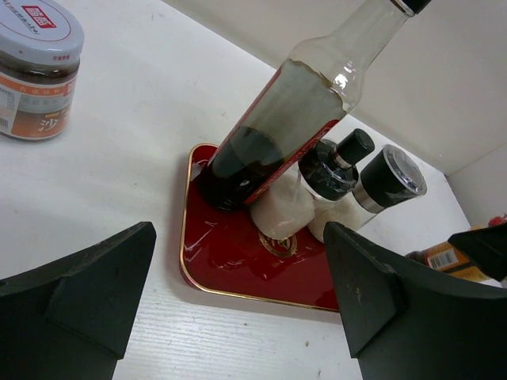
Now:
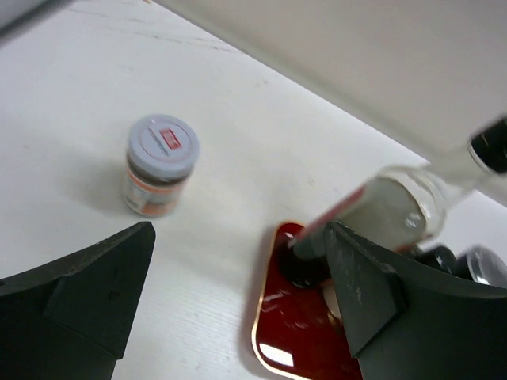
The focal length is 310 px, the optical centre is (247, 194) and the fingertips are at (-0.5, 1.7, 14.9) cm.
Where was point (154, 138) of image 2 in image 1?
[13, 11]
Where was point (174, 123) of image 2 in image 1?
[44, 2]
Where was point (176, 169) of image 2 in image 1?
[52, 51]
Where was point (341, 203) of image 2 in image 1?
[256, 99]
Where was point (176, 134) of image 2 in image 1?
[47, 13]
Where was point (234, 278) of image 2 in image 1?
[149, 206]
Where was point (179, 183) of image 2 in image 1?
[61, 81]
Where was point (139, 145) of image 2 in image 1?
out of view
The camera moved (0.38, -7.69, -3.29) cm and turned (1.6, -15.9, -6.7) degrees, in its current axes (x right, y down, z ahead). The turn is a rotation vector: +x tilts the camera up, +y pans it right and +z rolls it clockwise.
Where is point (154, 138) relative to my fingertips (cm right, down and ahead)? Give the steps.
In image 1: (13, 11)
Lens distortion: small
Without the rotation = (13, 11) rotated by (-1.6, 15.9, 6.7) degrees = (147, 29)
Shift in y = 29 - 138 = -109 px
Pixels from centre = 29 - 194 = -165 px
Depth = (focal length × move down - pixels from centre × move ahead) / shift = (310 × (-7.69) - (-165) × (-3.29)) / (-109) = (-2383.9 - 542.85) / (-109) = -2926.75 / (-109) = 26.9 cm
Right of the camera = (x - centre x) × depth / focal length = (154 - 247) × 26.9 / 310 = -8.1 cm
Down from the camera = (y - centre y) × depth / focal length = (138 - 194) × 26.9 / 310 = -4.9 cm
Offset = (right, down, depth) - fingertips = (-8.1, -4.9, 26.9) - (-0.5, 1.7, 14.9) = (-7.6, -6.6, 12.0) cm
If I closed now, would that point be between the fingertips? no
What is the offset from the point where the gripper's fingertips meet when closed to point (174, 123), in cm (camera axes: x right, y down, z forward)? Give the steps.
In image 1: (44, 2)
Lens distortion: small
Without the rotation = (44, 2) rotated by (-1.6, 15.9, 6.7) degrees = (171, 20)
Shift in y = 20 - 123 = -103 px
Pixels from centre = 20 - 194 = -174 px
Depth = (focal length × move down - pixels from centre × move ahead) / shift = (310 × (-7.69) - (-174) × (-3.29)) / (-103) = (-2383.9 - 572.46) / (-103) = -2956.36 / (-103) = 28.7 cm
Right of the camera = (x - centre x) × depth / focal length = (174 - 247) × 28.7 / 310 = -6.8 cm
Down from the camera = (y - centre y) × depth / focal length = (123 - 194) × 28.7 / 310 = -6.6 cm
Offset = (right, down, depth) - fingertips = (-6.8, -6.6, 28.7) - (-0.5, 1.7, 14.9) = (-6.3, -8.3, 13.8) cm
If I closed now, would that point be between the fingertips? no
